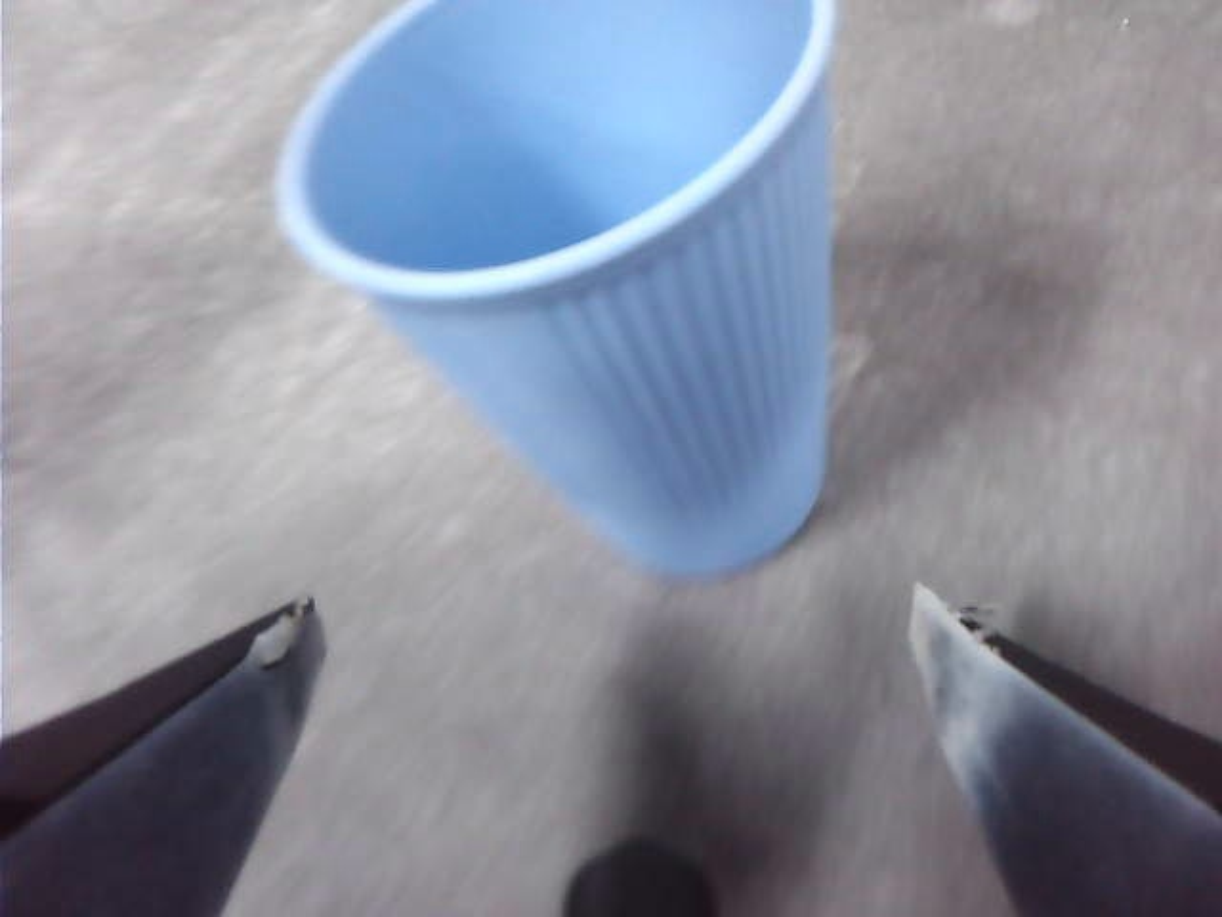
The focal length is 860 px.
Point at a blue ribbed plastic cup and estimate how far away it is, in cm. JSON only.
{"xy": [569, 191], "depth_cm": 17.8}
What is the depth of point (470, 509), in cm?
22.5
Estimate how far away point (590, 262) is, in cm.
10.2
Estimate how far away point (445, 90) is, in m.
0.16
